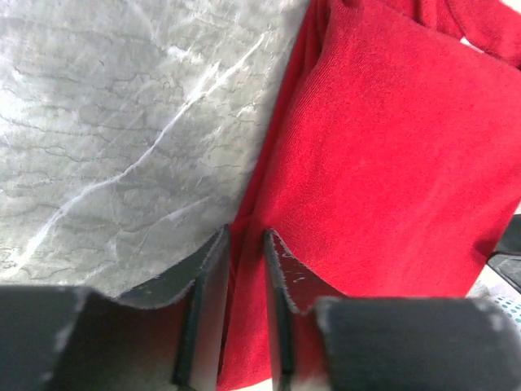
To center the gripper on the red cloth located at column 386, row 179, go left or right?
[a] left
[b] right
-> [b]
Along the approach vector, what's the offset from the TCP to the red cloth?
[a] 22 mm
[b] 46 mm
-> [b]
